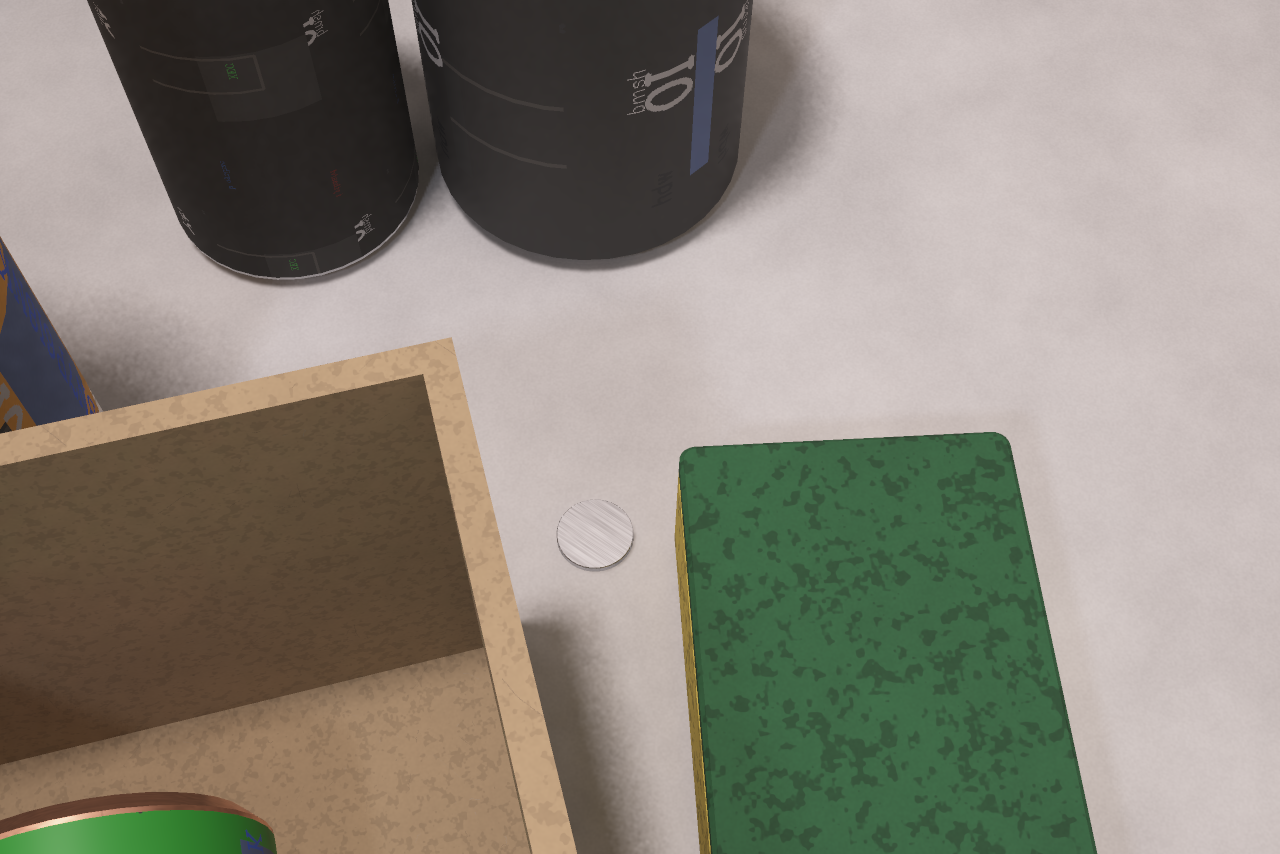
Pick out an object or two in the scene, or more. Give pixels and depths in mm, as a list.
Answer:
- coin (595, 535): 358 mm

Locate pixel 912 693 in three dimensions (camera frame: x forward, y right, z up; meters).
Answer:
(0.298, 0.054, -0.053)

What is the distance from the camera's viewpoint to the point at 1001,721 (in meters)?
0.295

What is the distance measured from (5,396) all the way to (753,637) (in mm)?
150

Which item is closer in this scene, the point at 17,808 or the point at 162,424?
the point at 162,424

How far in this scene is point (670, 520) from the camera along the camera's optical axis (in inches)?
14.25

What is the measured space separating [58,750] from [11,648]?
2.16 inches

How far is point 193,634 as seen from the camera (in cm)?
29.8

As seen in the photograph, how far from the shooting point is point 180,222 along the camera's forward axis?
15.60 inches

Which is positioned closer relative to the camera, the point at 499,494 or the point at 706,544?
the point at 706,544

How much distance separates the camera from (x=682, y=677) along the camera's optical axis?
1.122 feet

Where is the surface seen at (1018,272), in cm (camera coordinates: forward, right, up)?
(40.0, 10.1, 4.1)

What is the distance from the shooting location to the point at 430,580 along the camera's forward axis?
12.03 inches

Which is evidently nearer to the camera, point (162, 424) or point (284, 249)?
point (162, 424)

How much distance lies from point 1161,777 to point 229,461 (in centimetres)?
21.3

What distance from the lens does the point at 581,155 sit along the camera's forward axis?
1.172 feet

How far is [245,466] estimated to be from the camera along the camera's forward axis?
251 millimetres

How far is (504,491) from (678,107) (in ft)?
0.331
